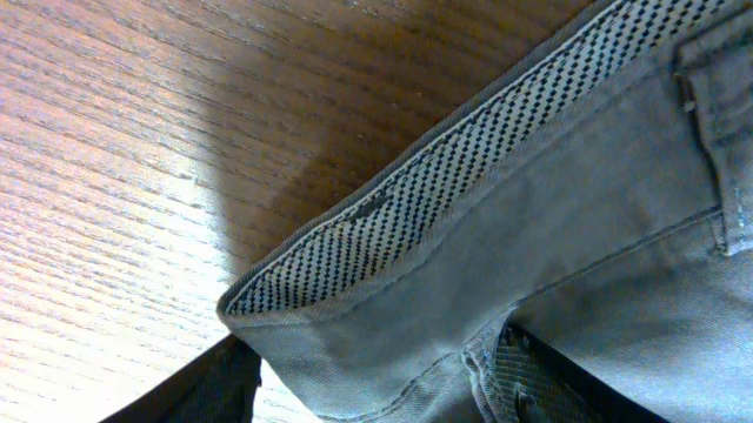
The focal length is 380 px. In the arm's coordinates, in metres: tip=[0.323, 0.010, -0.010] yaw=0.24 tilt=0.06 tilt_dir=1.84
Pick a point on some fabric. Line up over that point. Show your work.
Fabric: at (584, 246)
Going straight down, the gripper lands at: (375, 347)
Gap right in the image ≈ 0.045 m
Gap up in the image ≈ 0.029 m
Image right, in the arm's axes = (cos(yaw), sin(yaw)) = (cos(0.24), sin(0.24)) = (0.971, 0.238)
Image up, in the arm's axes = (-sin(yaw), cos(yaw)) = (-0.238, 0.971)
Move = gap right × image right + gap up × image up = 0.045 × (0.971, 0.238) + 0.029 × (-0.238, 0.971) = (0.037, 0.039) m
Target = tip + move = (0.323, 0.010) + (0.037, 0.039) = (0.360, 0.049) m
Length of the move = √(0.037² + 0.039²) = 0.054 m
Lined up before moving (within 0.02 m)? 0.054 ≥ 0.02, so no
